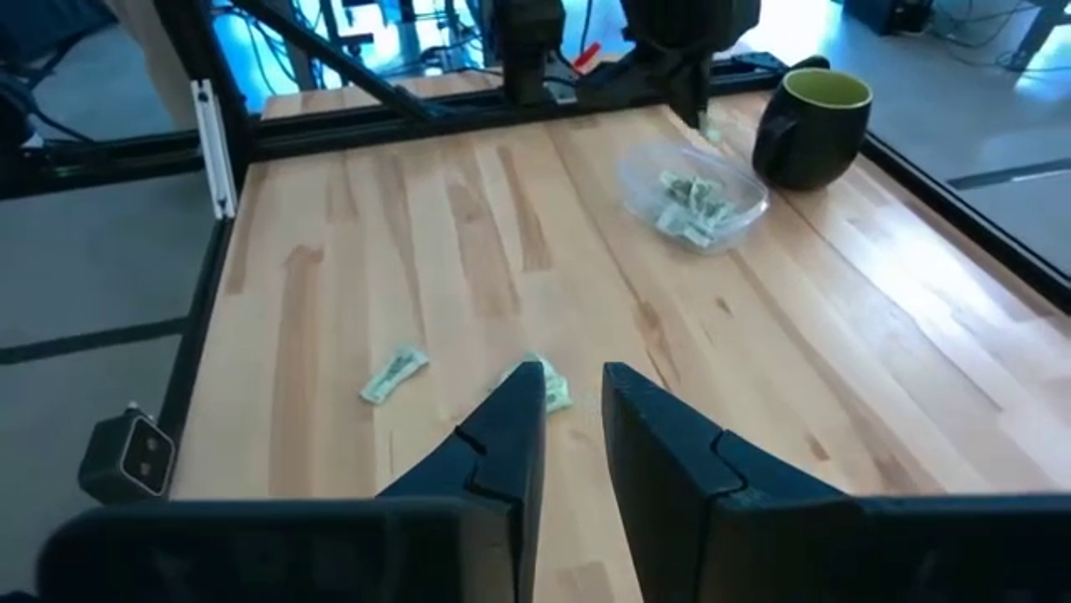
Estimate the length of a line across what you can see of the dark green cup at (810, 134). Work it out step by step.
Physical size ≈ 12.5 cm
Opposite edges: (797, 190), (826, 71)
Size in the image = sqrt((826 - 797)^2 + (190 - 71)^2) = 122 px
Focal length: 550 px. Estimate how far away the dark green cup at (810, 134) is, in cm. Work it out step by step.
Depth = focal length * physical size / size in the image = 550 * 12.5 / 122 = 56.4 cm
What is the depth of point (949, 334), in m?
0.449
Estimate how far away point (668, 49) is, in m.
0.427
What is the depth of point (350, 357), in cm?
45.1
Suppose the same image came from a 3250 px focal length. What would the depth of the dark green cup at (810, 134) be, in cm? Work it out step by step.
Depth = focal length * physical size / size in the image = 3250 * 12.5 / 122 = 333.0 cm
